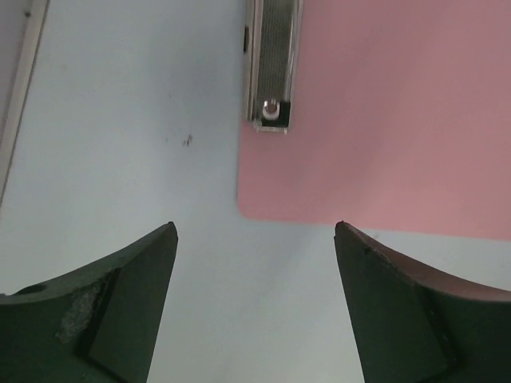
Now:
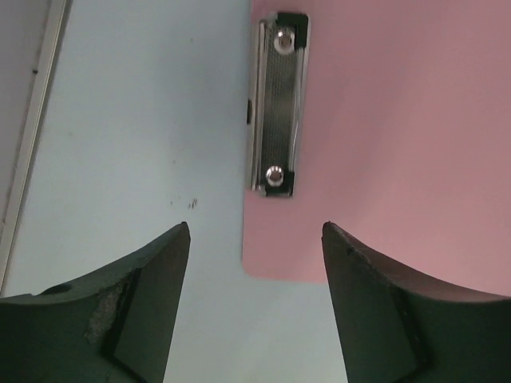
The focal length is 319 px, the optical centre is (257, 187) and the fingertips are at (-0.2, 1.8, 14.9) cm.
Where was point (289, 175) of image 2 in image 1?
[285, 106]
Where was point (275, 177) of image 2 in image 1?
[271, 110]
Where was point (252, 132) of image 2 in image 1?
[249, 59]
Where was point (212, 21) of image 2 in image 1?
out of view
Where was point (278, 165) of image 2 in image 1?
[274, 97]
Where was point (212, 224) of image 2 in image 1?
[207, 162]
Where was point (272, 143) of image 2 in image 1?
[268, 74]
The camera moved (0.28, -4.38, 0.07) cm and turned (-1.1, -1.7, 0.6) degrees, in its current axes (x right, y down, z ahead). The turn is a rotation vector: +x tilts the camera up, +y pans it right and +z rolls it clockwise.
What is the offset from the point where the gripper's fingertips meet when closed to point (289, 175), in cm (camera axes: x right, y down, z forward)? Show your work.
Same point in image 1: (285, 106)
Lens distortion: small
With the camera's turn undone = (285, 106) rotated by (1.1, 1.7, -0.6) degrees = (294, 99)
Shift in y = 99 − 175 = -76 px
Pixels from centre = 99 − 187 = -88 px
Depth = (focal length × move down − pixels from centre × move ahead) ÷ shift = (319 × (-4.38) − (-88) × 0.07) ÷ (-76) = (-1397.22 − (-6.16)) ÷ (-76) = -1391.06 ÷ (-76) = 18.3 cm
Right of the camera = (x − centre x) × depth ÷ focal length = (289 − 257) × 18.3 ÷ 319 = 1.8 cm
Down from the camera = (y − centre y) × depth ÷ focal length = (175 − 187) × 18.3 ÷ 319 = -0.7 cm
From the fingertips = (right, down, depth) − fingertips = (1.8, -0.7, 18.3) − (-0.2, 1.8, 14.9) = (2.0, -2.5, 3.4) cm
Is that point where the fingertips would close? no
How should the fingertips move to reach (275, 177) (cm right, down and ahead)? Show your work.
Same point in image 1: (271, 110)
Lens distortion: small
With the camera's turn undone = (271, 110) rotated by (1.1, 1.7, -0.6) degrees = (280, 103)
Shift in y = 103 − 177 = -74 px
Pixels from centre = 103 − 187 = -84 px
Depth = (focal length × move down − pixels from centre × move ahead) ÷ shift = (319 × (-4.38) − (-84) × 0.07) ÷ (-74) = (-1397.22 − (-5.88)) ÷ (-74) = -1391.34 ÷ (-74) = 18.8 cm
Right of the camera = (x − centre x) × depth ÷ focal length = (275 − 257) × 18.8 ÷ 319 = 1.1 cm
Down from the camera = (y − centre y) × depth ÷ focal length = (177 − 187) × 18.8 ÷ 319 = -0.6 cm
From the fingertips = (right, down, depth) − fingertips = (1.1, -0.6, 18.8) − (-0.2, 1.8, 14.9) = (1.3, -2.4, 3.9) cm
Is that point where the fingertips would close? no
